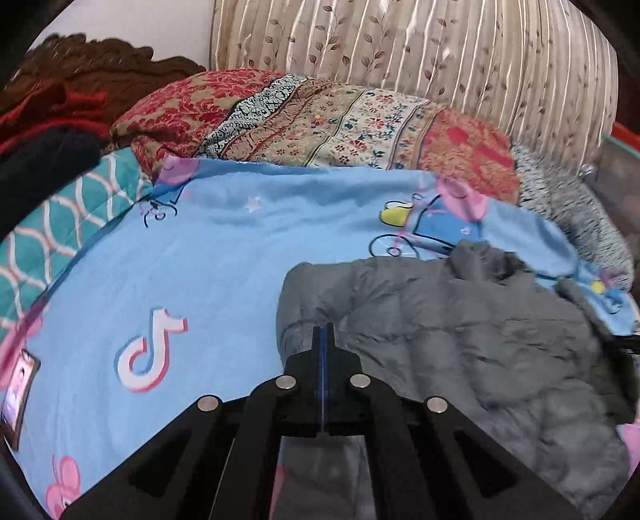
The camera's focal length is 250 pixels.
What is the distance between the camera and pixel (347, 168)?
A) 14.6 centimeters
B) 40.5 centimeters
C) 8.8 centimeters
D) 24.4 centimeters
B)
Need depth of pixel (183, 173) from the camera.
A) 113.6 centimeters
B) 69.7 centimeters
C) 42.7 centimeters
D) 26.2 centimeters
C)
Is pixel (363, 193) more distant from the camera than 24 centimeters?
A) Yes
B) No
A)
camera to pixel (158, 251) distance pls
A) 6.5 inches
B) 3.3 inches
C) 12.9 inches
C)
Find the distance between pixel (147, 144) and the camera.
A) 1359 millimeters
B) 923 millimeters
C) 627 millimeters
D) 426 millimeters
D)
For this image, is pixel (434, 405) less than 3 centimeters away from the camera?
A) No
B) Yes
A)
